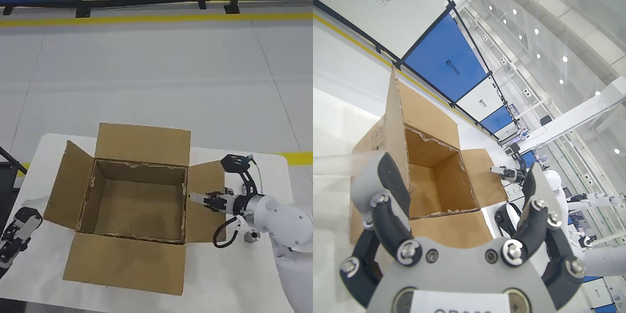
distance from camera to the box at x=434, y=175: 2ft.
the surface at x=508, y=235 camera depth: 7ft.
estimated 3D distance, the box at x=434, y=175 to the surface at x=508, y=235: 7ft.
